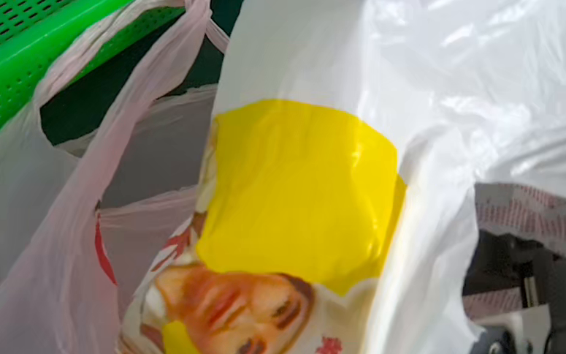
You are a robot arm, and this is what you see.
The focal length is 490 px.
(1) How much distance separates the camera from the surface at 227,240 in meters?
Solution: 0.104
(2) I'd like the distance from the camera to the surface at 402,19. (Unit: meters)
Solution: 0.101
(3) Guess how far the surface at 369,316 is from the lens. (Unit: meters)
Solution: 0.087
(4) Need to know the nearer one: the surface at 239,51 or the surface at 298,295.
Solution: surface at 298,295
(5) What depth does the camera see the surface at 350,63 at in meters?
Solution: 0.097
(6) How far does the camera sit from the surface at 293,172 in meters?
Solution: 0.098
